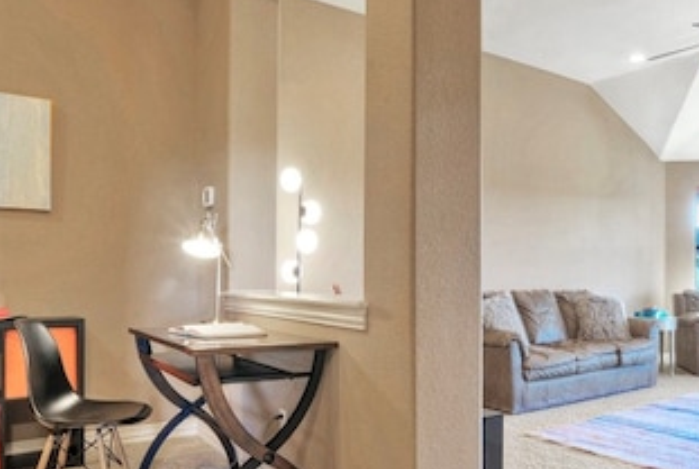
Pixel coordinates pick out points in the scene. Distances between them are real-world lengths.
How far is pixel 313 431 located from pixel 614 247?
5056 mm

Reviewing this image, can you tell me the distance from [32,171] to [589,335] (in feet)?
14.6

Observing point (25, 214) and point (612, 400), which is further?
point (612, 400)

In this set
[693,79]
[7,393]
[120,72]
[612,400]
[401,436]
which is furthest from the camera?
[693,79]

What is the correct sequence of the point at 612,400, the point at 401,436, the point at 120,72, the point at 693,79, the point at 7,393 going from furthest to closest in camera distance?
1. the point at 693,79
2. the point at 612,400
3. the point at 120,72
4. the point at 7,393
5. the point at 401,436

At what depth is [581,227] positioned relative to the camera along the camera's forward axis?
6.17m

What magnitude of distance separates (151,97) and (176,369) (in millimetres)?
2103

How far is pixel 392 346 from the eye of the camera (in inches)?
78.8

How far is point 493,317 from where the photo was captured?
4819 millimetres

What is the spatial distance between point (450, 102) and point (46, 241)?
2597mm

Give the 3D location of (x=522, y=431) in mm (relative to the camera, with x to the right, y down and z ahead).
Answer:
(1150, 1305, 3763)

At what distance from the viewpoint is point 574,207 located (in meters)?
6.12

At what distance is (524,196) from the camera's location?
5.80m

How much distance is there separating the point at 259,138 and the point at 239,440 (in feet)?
6.40

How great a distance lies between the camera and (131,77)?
392 centimetres

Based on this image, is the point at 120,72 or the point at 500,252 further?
the point at 500,252

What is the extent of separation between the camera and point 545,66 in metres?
5.91

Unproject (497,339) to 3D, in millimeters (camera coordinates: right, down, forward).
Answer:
(1126, 794, 4355)

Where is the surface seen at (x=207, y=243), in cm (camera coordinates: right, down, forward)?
(-66, 6, 311)

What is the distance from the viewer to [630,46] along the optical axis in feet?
17.4

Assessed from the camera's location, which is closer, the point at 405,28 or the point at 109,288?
the point at 405,28

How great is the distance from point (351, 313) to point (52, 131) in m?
2.32

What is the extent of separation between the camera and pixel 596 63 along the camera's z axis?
5.78 meters
